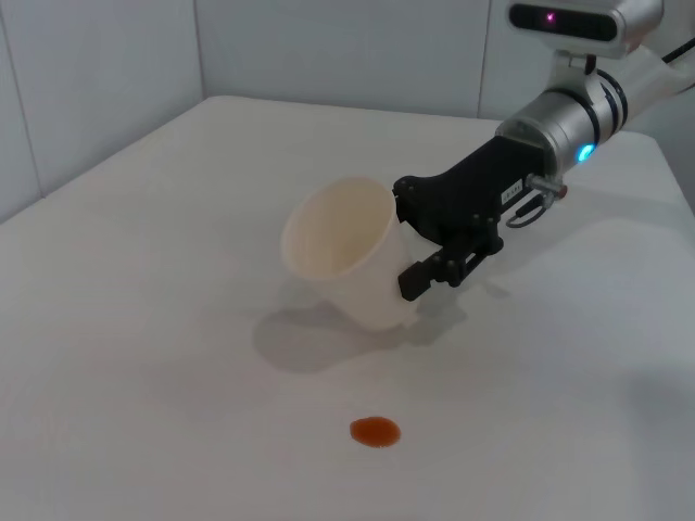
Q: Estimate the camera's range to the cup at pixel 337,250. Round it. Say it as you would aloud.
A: forty-three centimetres
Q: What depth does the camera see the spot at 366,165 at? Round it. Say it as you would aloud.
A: seventy-two centimetres
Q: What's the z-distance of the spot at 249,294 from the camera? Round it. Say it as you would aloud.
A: forty-eight centimetres
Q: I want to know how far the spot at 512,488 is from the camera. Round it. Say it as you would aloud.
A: thirty-three centimetres
